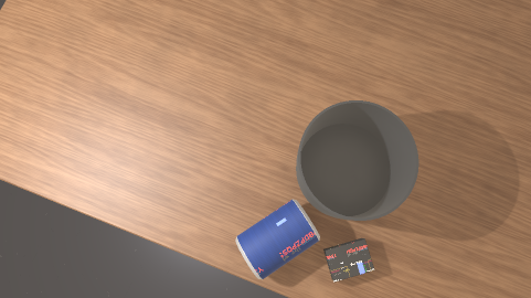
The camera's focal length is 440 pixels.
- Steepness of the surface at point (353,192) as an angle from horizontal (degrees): 0
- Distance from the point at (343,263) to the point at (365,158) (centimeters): 17.2
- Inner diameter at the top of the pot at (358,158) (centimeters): 15.8
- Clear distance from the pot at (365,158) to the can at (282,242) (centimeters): 1.5
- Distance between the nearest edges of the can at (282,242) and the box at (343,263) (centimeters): 1.8
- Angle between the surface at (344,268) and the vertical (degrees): 90
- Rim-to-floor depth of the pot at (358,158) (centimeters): 13.2
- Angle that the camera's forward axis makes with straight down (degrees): 9
